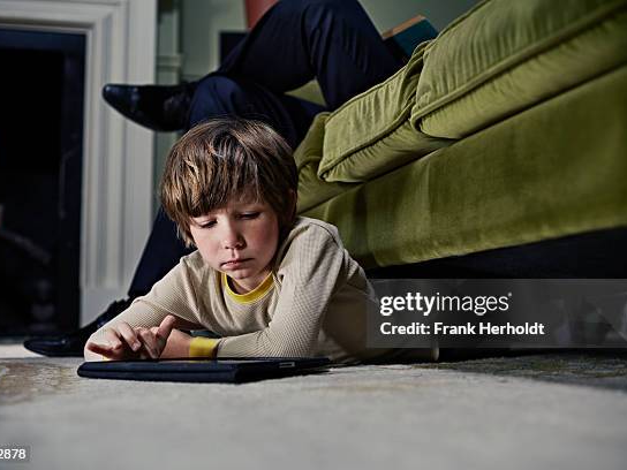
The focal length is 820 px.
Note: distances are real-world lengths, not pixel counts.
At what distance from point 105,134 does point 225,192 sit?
159 cm

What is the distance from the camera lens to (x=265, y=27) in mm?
1267

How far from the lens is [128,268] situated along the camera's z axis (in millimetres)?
2335

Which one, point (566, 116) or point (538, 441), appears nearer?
point (538, 441)

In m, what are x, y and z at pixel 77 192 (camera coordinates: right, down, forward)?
(-0.69, -0.12, 2.40)

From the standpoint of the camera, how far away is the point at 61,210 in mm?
2391

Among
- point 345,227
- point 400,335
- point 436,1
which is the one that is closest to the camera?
point 400,335

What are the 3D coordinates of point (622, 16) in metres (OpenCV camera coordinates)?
(0.22, -0.16, 0.58)

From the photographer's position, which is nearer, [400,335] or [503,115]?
[503,115]

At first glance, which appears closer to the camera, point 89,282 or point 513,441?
point 513,441

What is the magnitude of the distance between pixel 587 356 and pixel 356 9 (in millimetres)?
584

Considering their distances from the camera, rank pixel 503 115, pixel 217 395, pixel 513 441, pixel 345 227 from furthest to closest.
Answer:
pixel 345 227, pixel 503 115, pixel 217 395, pixel 513 441

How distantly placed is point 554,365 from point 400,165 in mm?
310

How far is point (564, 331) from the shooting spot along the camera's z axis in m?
1.22

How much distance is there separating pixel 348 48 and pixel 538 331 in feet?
1.57

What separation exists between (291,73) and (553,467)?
1.01 m

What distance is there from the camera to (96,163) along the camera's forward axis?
234 centimetres

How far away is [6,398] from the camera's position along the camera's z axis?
595mm

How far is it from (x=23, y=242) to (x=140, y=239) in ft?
1.15

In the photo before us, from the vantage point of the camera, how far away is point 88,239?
2.34 meters

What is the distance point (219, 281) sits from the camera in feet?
3.11

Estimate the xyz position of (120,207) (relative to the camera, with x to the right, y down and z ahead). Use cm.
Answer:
(-55, -8, 234)

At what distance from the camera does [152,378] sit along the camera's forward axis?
27.6 inches
